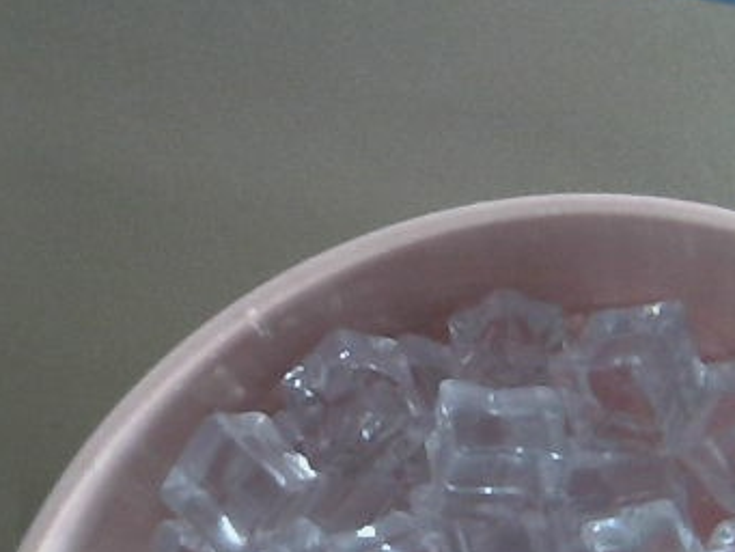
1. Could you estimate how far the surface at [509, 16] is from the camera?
0.270 m
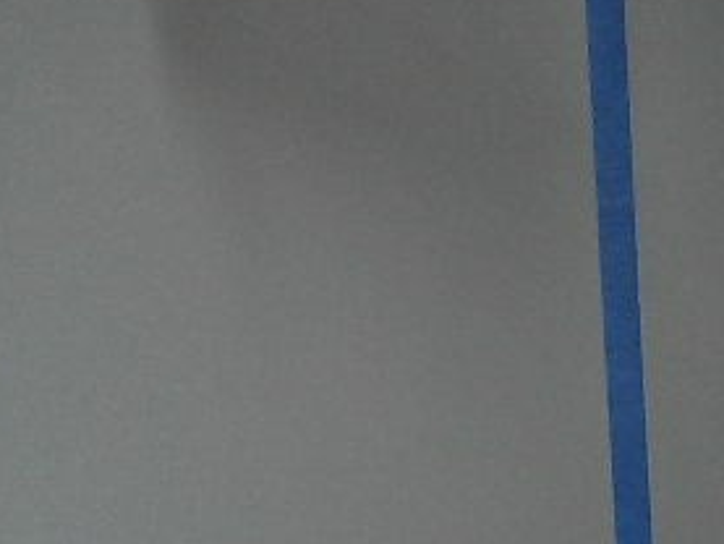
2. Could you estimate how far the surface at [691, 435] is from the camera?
0.331 m
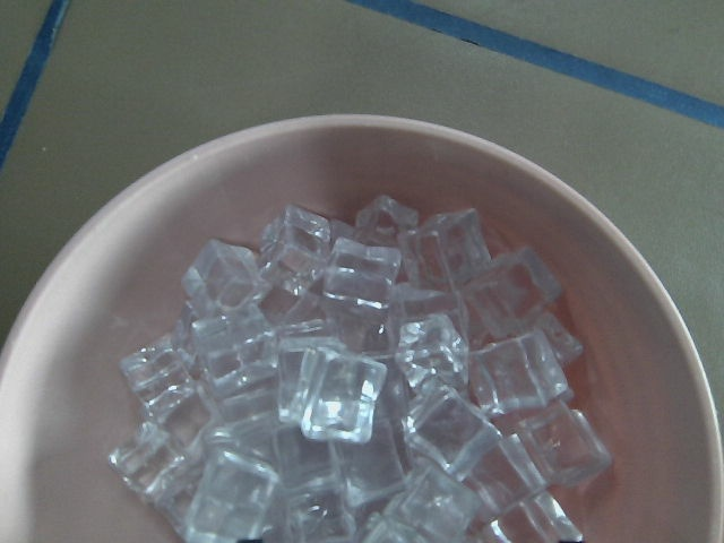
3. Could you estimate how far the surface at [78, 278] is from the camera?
0.152 m
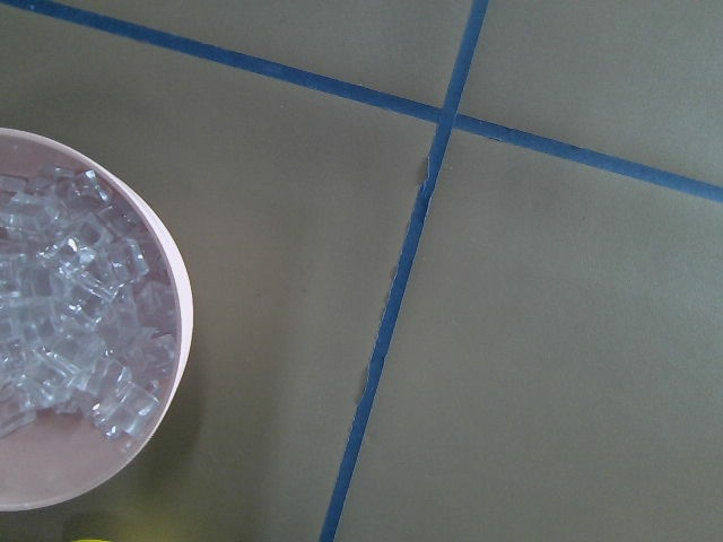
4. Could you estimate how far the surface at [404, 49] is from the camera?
0.350 m
